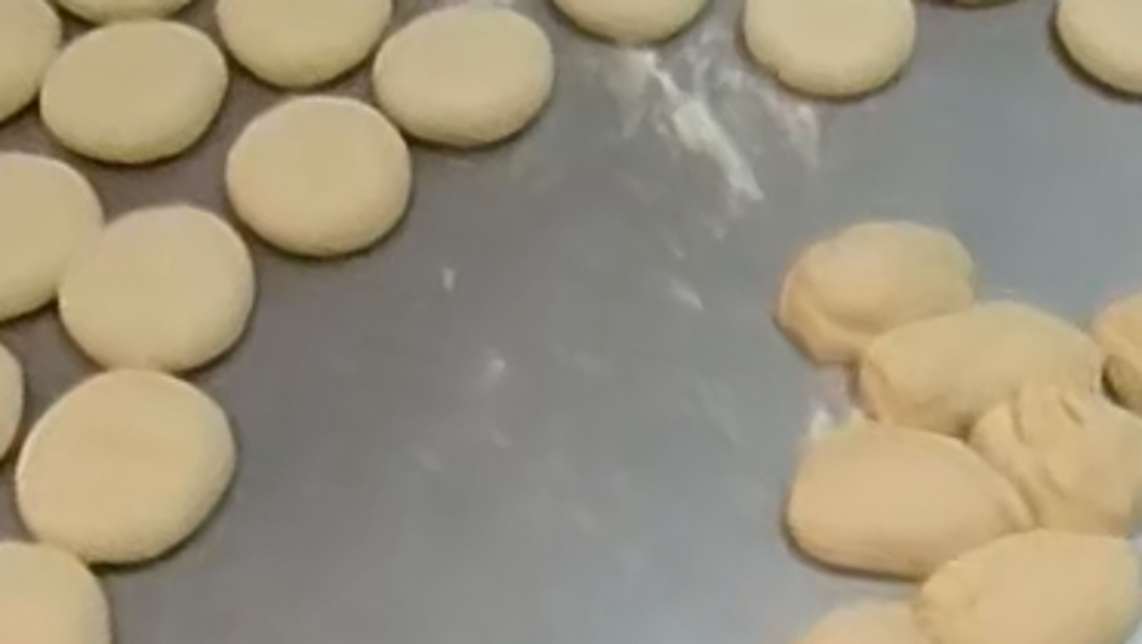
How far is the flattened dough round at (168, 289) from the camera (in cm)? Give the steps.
Endpoints: (58, 288), (257, 288)
Real size ≈ 7.1 cm
Size in pixels = 257 - 58 = 199 px
Focal length ≈ 1820 px
Depth = focal length · real size / size in pixels = 1820 · 7.1 / 199 = 64.9 cm
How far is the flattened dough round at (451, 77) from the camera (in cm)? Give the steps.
Endpoints: (370, 77), (554, 77)
Real size ≈ 7.2 cm
Size in pixels = 554 - 370 = 184 px
Depth = focal length · real size / size in pixels = 1820 · 7.2 / 184 = 71.2 cm
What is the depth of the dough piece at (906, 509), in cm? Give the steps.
Endpoints: (789, 479), (1030, 526)
Real size ≈ 8.0 cm
Size in pixels = √((1030 - 789)² + (526 - 479)²) = 246 px
Depth = focal length · real size / size in pixels = 1820 · 8.0 / 246 = 59.2 cm
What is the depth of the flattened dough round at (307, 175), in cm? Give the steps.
Endpoints: (224, 175), (413, 175)
Real size ≈ 7.1 cm
Size in pixels = 413 - 224 = 189 px
Depth = focal length · real size / size in pixels = 1820 · 7.1 / 189 = 68.4 cm
